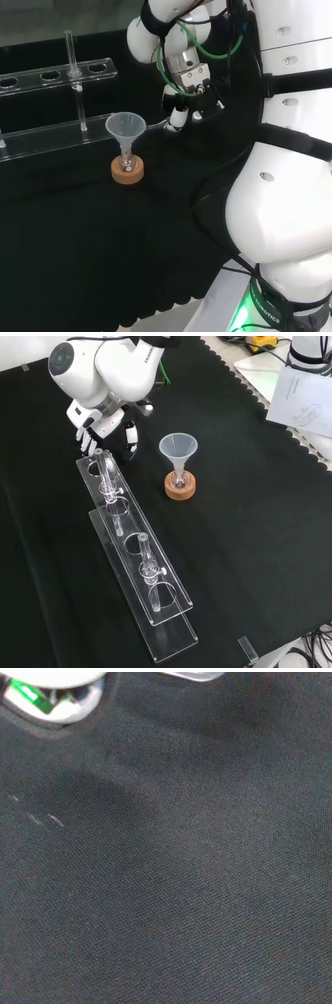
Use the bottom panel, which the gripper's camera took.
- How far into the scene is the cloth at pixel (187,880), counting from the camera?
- 129 mm
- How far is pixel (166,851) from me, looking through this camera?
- 132 mm
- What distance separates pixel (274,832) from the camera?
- 139 mm
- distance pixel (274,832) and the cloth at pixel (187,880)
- 34 mm
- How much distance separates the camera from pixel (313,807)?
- 145 mm
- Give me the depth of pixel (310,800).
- 146 mm
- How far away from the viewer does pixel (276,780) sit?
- 148 mm
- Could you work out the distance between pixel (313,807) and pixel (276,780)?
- 16 mm
